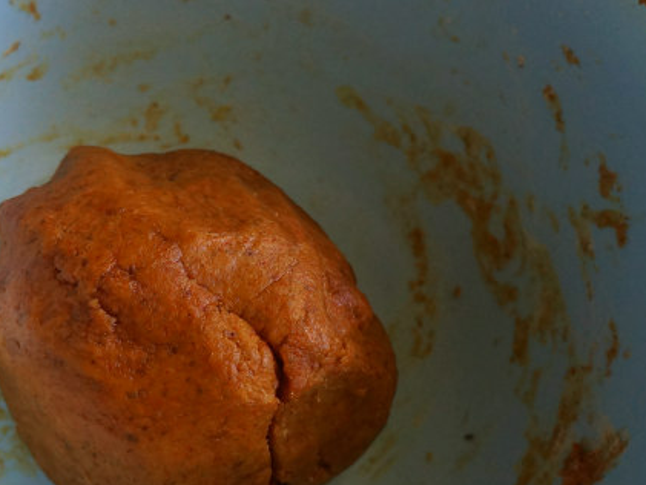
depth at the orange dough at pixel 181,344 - 36.4 cm
